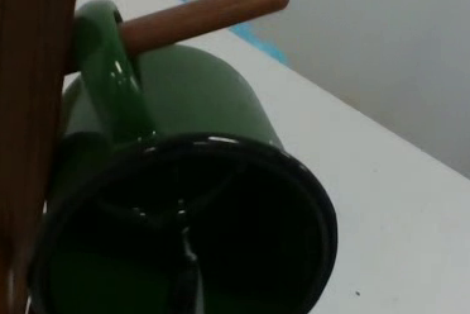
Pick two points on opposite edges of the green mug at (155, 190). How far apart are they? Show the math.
Actual span ≈ 8.3 cm
Edge pixels: (51, 172), (335, 223)
Apparent span = sqrt((335 - 51)^2 + (223 - 172)^2) = 289 px
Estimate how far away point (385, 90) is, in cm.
113.9
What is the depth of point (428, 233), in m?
0.600
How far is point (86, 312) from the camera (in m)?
0.234
